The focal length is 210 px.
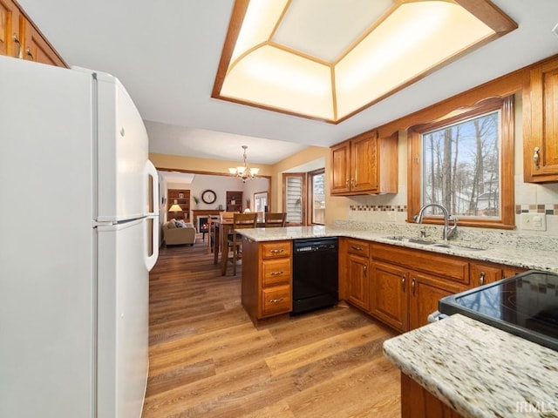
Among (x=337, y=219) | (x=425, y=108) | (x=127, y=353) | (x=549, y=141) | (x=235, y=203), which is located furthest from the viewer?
(x=235, y=203)

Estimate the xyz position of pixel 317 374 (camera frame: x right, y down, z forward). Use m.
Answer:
(0.27, 1.17, 1.51)

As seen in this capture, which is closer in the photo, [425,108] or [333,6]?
[333,6]

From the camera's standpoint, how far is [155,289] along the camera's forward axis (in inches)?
121

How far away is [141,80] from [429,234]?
294cm

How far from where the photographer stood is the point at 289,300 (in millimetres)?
2227

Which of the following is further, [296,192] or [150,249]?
[296,192]

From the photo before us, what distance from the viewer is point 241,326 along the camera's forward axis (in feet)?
7.02

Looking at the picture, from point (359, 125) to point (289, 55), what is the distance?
3.59 ft

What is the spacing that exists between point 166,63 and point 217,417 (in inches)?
89.0

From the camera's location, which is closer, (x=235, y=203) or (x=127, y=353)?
(x=127, y=353)

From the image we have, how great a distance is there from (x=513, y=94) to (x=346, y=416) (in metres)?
2.53

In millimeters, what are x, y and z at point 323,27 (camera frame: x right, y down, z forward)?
(341, -1379, 1625)

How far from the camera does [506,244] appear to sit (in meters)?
1.64

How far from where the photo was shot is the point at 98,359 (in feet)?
2.43

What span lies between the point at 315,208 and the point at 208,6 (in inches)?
163

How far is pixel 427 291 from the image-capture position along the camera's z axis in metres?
1.67

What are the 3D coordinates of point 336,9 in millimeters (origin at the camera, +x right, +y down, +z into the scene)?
(401, -1383, 1480)

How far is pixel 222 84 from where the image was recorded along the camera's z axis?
5.62ft

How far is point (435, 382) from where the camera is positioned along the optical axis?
0.38 metres

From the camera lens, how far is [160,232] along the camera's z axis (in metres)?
6.58

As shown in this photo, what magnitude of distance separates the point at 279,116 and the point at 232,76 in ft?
1.96

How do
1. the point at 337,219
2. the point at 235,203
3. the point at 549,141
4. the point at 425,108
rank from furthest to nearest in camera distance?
the point at 235,203 > the point at 337,219 > the point at 425,108 > the point at 549,141
